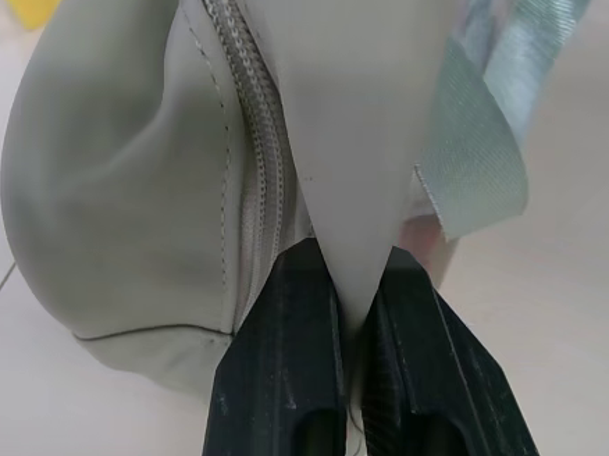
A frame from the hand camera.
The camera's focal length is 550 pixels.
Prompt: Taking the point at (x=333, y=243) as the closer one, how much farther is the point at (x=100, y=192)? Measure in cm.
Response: around 2.8 centimetres

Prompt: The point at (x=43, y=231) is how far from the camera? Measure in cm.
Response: around 10.8 centimetres

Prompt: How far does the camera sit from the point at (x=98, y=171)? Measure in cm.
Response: around 10.2 centimetres

